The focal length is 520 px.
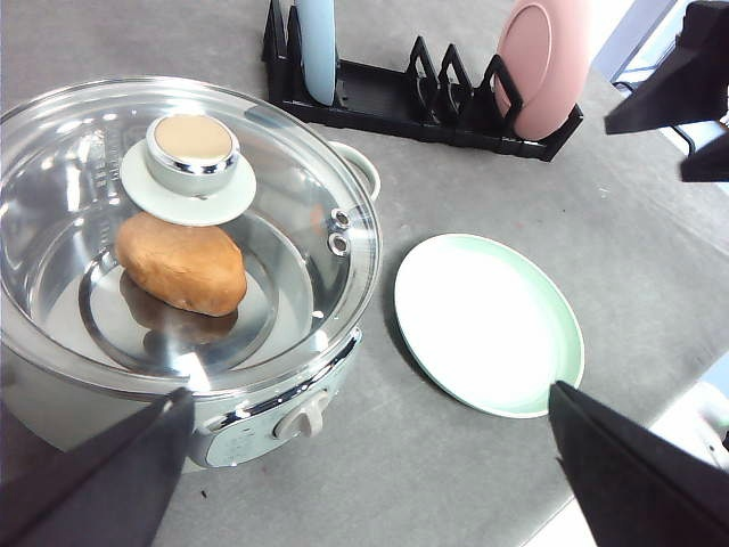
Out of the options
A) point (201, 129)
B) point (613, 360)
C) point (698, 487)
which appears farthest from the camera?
point (613, 360)

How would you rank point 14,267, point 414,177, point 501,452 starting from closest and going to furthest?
point 14,267
point 501,452
point 414,177

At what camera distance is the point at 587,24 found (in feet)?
1.897

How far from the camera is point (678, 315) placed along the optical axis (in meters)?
0.643

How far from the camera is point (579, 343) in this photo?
1.753ft

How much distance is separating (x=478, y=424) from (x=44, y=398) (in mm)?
331

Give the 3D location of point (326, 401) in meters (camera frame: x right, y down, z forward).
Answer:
(-0.033, 0.082, 0.328)

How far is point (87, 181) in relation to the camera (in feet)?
1.186

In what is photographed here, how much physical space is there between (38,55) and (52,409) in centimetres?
45.3

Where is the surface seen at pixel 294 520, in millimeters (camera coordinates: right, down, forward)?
(-59, 173, 364)

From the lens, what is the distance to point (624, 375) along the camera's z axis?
1.818 feet

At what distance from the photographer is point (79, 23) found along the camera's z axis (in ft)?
1.957

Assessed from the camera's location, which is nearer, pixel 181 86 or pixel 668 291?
pixel 181 86

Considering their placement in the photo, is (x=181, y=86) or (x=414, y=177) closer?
(x=181, y=86)

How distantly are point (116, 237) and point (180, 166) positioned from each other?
11.6 centimetres

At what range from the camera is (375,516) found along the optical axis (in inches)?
15.09

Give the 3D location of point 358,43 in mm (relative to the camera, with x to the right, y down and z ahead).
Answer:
(-31, -340, 772)

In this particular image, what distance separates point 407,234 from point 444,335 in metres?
0.128

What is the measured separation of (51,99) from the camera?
324mm

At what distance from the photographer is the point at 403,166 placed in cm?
63.8

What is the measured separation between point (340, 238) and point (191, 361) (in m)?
0.141

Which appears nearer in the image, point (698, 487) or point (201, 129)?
point (698, 487)

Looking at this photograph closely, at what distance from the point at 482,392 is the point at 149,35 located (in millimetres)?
561
